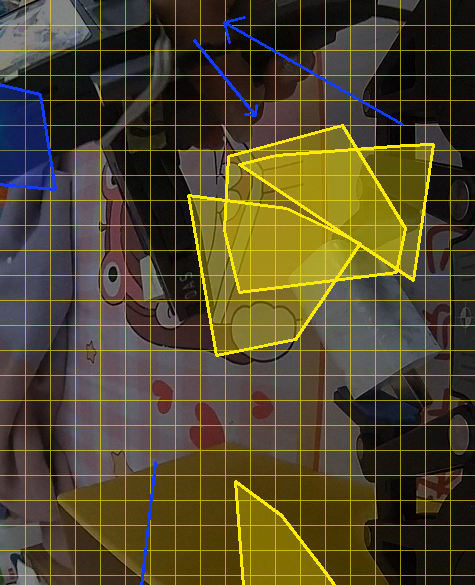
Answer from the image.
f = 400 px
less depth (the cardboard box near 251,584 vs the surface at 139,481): the cardboard box near 251,584
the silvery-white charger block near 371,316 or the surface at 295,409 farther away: the surface at 295,409
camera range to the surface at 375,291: 12.1 centimeters
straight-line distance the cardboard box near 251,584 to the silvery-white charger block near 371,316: 9.6 centimeters
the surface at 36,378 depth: 37.1 centimeters
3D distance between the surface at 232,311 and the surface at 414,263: 11.3 centimeters
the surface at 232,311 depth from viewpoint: 24.3 centimeters
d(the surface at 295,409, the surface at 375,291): 11.2 centimeters
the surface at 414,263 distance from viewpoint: 17.2 centimeters
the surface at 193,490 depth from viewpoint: 17.2 centimeters
